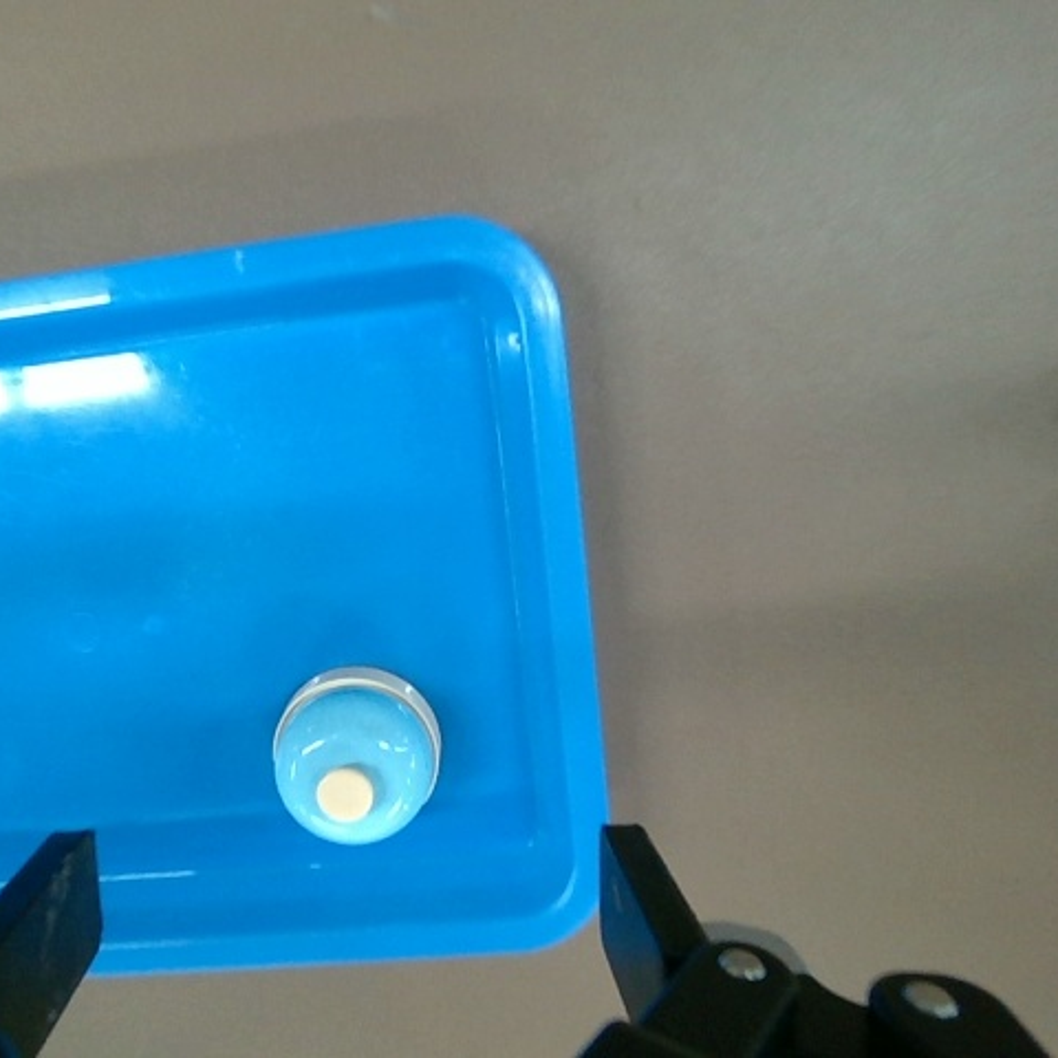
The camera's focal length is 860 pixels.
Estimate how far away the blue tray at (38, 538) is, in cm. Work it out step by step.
Real size ≈ 26.1 cm
Opposite edges: (111, 267), (175, 969)
Apparent size = √((175 - 111)² + (969 - 267)²) = 705 px
Distance from the camera = focal length · real size / apparent size = 860 · 26.1 / 705 = 31.8 cm
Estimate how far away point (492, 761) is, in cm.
33.2
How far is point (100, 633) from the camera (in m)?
0.335
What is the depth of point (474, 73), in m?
0.290
